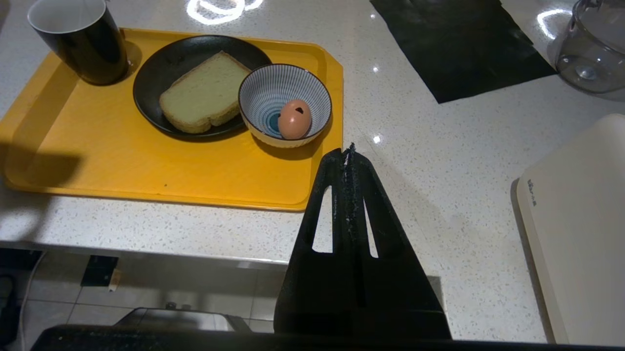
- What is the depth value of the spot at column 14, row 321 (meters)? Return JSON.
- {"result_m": 1.020}
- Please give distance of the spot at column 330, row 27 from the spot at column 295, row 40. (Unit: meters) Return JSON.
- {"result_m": 0.072}
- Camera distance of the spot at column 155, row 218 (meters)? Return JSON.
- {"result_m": 0.342}
